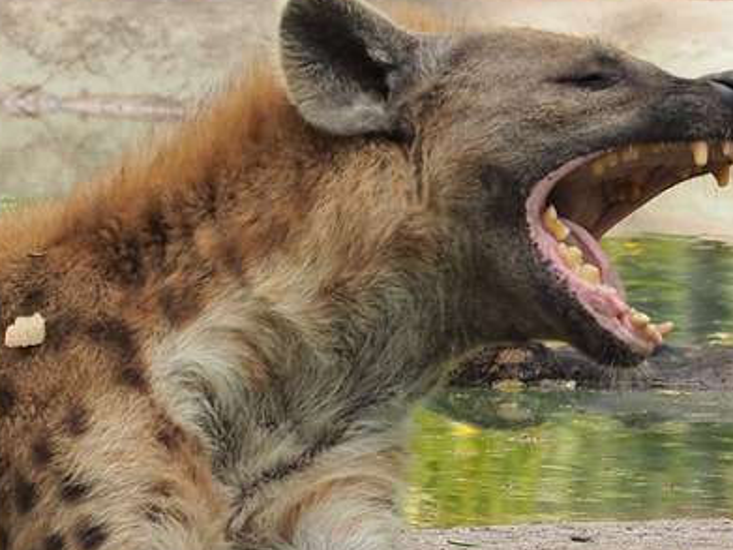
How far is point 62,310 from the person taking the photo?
8.17m

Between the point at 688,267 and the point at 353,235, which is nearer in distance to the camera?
the point at 353,235

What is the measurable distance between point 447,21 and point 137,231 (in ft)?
3.14

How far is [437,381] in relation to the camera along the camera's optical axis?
28.2ft

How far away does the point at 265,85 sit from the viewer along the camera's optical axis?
8566 millimetres

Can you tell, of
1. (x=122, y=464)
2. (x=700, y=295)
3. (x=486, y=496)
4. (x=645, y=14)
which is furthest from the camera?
(x=645, y=14)

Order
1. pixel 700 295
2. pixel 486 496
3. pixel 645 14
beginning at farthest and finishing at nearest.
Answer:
pixel 645 14
pixel 700 295
pixel 486 496

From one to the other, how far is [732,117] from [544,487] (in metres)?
4.64

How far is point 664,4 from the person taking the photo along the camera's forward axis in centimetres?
2583

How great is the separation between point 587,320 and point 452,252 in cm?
23

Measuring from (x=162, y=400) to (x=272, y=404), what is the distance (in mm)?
326

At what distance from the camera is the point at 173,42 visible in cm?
2610

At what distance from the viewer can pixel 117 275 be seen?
8.26 meters

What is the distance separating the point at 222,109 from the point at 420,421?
6.06 m

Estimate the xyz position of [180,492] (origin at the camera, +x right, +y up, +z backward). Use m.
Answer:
(-0.27, -0.32, -7.90)

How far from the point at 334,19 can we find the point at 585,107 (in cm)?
42

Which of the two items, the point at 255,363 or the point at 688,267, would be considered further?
the point at 688,267

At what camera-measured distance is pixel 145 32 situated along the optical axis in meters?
26.3

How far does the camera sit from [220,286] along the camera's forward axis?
8.18 m

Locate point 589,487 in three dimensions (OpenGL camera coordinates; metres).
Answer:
(0.54, -0.51, -13.04)

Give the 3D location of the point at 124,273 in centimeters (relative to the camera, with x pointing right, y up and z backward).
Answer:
(-37, 0, -827)

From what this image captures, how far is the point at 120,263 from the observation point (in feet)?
27.2

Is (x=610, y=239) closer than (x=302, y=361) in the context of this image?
No
